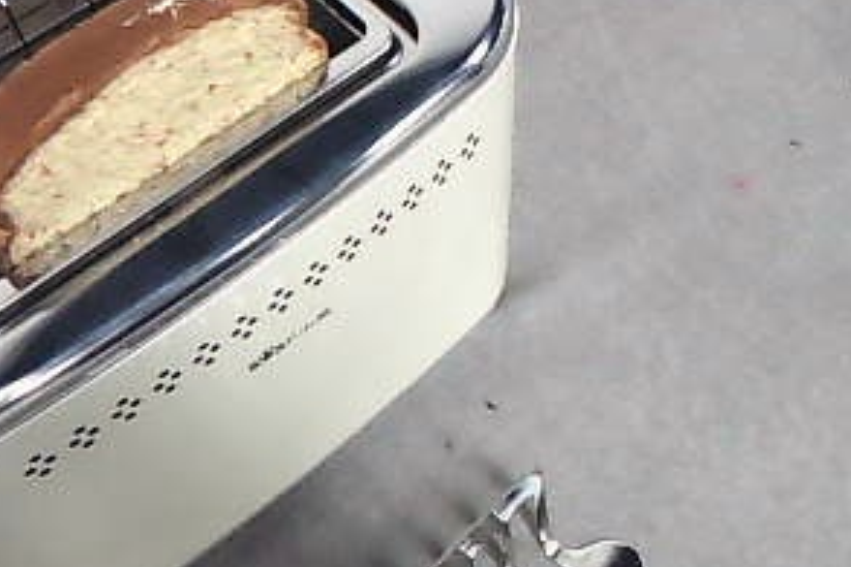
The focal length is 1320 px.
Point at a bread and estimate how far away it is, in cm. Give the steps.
Pixel: (146, 91)
Edges: (75, 26), (178, 181)
Apparent size = sqrt((178 - 75)**2 + (181 - 26)**2) = 186 px
Actual size ~ 4.9 cm
Depth = focal length * actual size / apparent size = 1320 * 4.9 / 186 = 34.8 cm
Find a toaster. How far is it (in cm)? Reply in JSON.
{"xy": [47, 440], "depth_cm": 36.1}
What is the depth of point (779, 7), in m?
0.663
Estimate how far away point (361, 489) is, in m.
0.528
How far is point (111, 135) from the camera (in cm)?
34.2
